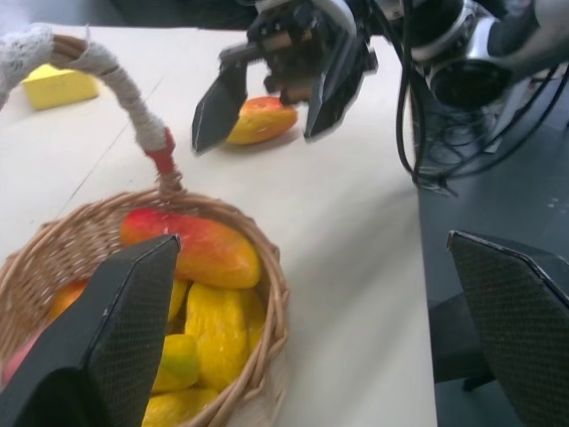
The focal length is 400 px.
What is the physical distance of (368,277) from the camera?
0.363 metres

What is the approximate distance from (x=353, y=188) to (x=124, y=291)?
38.6 cm

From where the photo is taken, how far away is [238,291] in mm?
273

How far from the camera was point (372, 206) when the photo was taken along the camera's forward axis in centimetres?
41.9

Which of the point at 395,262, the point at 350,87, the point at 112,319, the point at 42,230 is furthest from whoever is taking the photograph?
the point at 395,262

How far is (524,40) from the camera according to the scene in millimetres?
314

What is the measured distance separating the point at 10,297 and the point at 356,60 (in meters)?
0.266

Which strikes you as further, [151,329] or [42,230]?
[42,230]

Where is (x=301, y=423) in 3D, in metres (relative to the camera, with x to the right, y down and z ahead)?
(0.012, 0.147, 0.277)

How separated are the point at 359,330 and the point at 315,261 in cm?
7.6

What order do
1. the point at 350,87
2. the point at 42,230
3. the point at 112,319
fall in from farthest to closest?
the point at 42,230 → the point at 350,87 → the point at 112,319

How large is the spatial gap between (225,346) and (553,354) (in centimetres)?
21.6

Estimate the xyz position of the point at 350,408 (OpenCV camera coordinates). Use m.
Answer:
(0.047, 0.140, 0.285)

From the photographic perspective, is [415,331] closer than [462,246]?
No

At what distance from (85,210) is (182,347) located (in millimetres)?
130

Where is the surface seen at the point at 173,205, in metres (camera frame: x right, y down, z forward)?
(-0.084, -0.006, 0.299)

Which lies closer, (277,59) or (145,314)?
(145,314)

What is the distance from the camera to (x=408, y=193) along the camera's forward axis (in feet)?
1.414

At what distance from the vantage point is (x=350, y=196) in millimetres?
428

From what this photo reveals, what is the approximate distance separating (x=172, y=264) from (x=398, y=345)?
272mm

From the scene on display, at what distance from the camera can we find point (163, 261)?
88 millimetres

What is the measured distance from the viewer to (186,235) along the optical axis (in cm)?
27.8

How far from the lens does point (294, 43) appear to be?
229 millimetres
